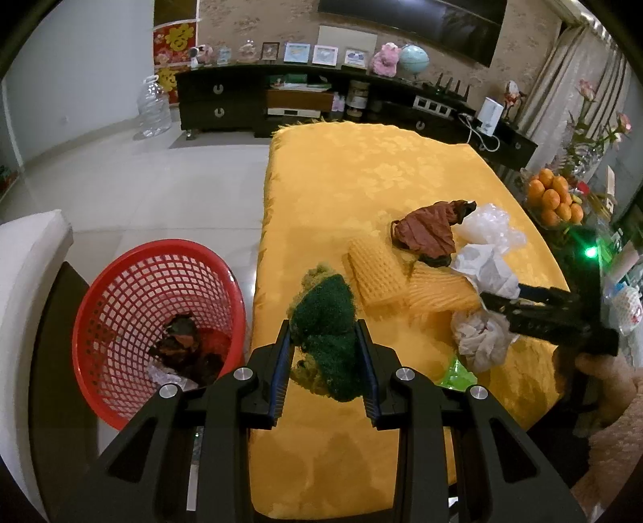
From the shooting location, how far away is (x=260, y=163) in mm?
1068

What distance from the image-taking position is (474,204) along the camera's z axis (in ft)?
0.80

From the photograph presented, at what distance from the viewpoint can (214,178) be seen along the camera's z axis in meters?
0.96

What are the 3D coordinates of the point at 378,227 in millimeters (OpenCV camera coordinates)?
(75, -52, 317)

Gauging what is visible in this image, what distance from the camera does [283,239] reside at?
28.3 centimetres

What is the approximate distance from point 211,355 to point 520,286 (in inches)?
16.62

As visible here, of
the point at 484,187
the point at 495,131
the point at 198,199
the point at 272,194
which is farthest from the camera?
the point at 495,131

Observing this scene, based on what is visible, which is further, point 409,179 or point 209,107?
point 209,107

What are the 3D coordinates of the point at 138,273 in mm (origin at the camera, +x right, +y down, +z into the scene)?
(-225, 8, 244)

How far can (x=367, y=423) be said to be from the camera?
175 millimetres

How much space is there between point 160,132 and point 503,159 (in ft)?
7.78

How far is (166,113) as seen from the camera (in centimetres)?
120.8

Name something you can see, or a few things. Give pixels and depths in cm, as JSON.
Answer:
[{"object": "red basket", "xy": [120, 278], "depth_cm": 22.7}]

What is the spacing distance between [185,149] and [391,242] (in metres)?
1.31

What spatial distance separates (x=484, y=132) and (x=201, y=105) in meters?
1.66

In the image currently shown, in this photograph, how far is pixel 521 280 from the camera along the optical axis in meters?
0.31

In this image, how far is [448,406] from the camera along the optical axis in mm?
63

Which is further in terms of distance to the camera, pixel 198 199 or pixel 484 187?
pixel 198 199
